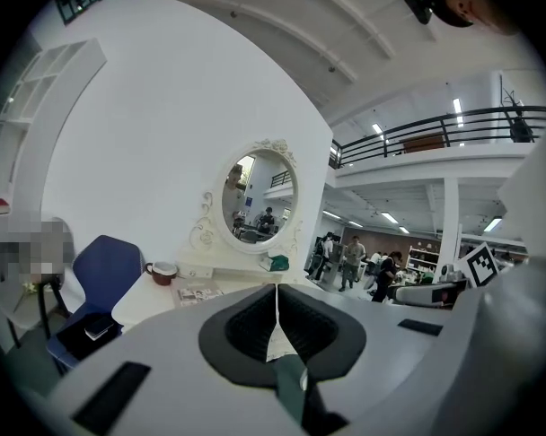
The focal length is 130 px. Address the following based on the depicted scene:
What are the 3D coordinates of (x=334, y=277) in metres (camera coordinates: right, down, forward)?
(1.890, 1.838, 3.757)

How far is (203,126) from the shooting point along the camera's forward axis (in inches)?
23.88

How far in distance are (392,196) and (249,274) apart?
12.911ft

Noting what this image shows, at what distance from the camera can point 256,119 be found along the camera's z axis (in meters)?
0.71

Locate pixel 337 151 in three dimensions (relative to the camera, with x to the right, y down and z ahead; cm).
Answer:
(169.2, -177.3, 317.9)

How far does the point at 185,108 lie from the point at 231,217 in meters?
0.69

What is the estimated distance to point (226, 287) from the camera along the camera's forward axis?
0.57 metres

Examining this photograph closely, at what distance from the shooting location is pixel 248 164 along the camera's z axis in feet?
2.48

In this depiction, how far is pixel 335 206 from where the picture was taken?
4406 millimetres

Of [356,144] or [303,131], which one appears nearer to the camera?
[303,131]

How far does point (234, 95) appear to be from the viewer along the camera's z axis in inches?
25.57

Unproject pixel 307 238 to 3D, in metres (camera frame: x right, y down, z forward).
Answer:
(0.250, 0.146, 0.956)

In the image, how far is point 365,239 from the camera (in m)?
4.77

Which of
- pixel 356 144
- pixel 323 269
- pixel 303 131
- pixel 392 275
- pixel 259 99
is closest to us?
pixel 259 99

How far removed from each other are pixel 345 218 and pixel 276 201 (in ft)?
14.79

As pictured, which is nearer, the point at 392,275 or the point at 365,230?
the point at 392,275

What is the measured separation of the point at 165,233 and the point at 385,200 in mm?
4628

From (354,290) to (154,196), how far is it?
4926 mm

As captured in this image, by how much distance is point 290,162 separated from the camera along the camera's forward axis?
0.81 meters

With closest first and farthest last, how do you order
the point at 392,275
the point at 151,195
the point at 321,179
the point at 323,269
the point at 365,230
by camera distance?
the point at 151,195 → the point at 321,179 → the point at 392,275 → the point at 323,269 → the point at 365,230

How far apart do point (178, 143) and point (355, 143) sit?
3.82 meters

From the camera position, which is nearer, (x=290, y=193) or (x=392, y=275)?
(x=290, y=193)

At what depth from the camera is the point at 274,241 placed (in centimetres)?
82.1
